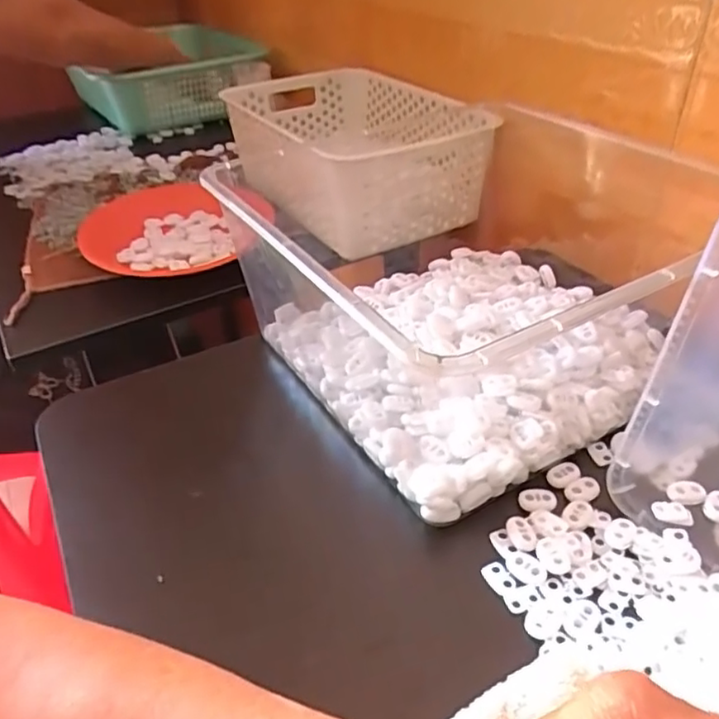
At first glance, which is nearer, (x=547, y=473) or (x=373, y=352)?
(x=547, y=473)

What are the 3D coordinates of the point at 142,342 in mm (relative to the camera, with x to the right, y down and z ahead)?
(-213, -17, 610)

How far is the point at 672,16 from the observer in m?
0.491

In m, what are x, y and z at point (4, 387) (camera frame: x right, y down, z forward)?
(-0.455, 0.036, 0.797)

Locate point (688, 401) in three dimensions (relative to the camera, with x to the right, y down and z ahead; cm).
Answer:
(21.1, 2.7, 39.8)

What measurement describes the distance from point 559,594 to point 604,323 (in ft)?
0.767

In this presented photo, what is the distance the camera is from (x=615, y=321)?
483 mm

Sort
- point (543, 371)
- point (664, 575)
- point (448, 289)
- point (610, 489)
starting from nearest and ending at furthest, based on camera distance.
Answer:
1. point (664, 575)
2. point (610, 489)
3. point (543, 371)
4. point (448, 289)

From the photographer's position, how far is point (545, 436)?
37.9cm

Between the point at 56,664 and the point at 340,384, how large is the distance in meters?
0.242

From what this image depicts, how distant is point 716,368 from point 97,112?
0.894 meters

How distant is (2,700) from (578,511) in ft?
0.979

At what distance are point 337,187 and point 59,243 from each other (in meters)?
0.302

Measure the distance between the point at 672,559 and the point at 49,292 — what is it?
55.3cm

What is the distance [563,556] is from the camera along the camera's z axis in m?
0.341

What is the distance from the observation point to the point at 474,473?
36.2 cm

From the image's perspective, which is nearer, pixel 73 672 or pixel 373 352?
pixel 73 672

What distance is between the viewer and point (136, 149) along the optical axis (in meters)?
0.884

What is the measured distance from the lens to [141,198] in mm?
704

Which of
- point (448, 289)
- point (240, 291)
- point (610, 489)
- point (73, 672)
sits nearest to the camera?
point (73, 672)

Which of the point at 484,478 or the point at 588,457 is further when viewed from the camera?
the point at 588,457

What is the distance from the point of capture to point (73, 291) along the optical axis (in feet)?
1.939

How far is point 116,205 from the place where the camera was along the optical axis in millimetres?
690
